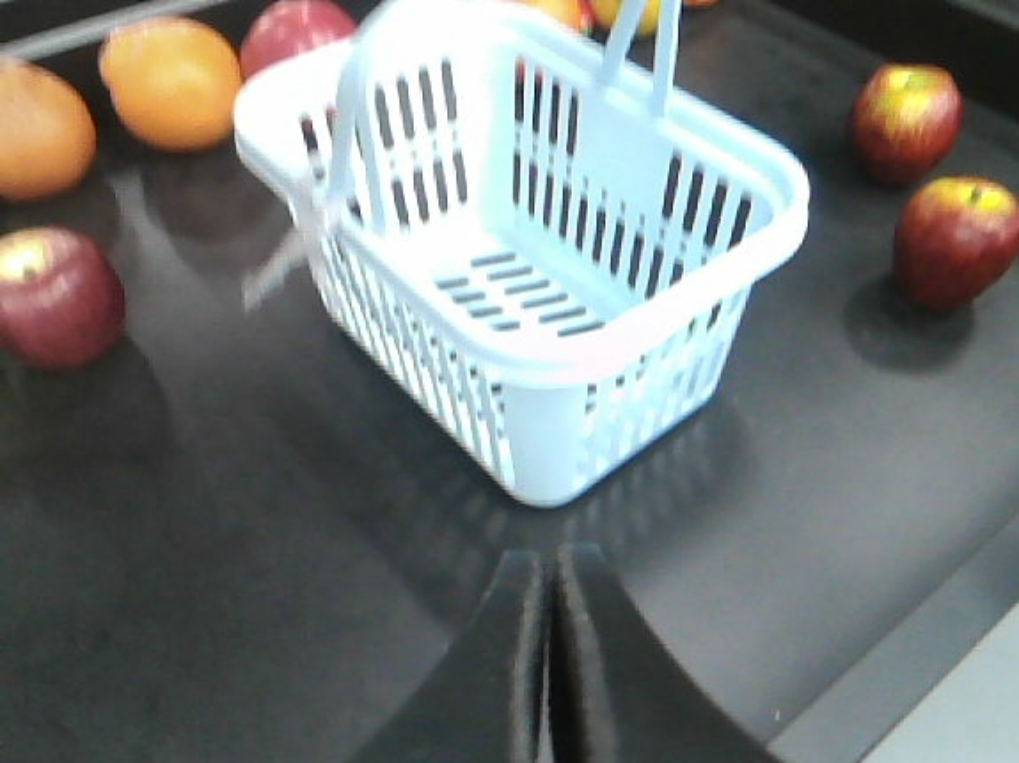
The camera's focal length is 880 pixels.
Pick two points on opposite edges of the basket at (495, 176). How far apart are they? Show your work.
Actual size ≈ 27.8 cm
Endpoints: (318, 50), (731, 345)
Size in the image = √((731 − 318)² + (345 − 50)²) = 508 px
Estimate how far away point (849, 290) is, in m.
0.59
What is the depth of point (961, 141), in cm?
70.5
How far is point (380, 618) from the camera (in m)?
0.43
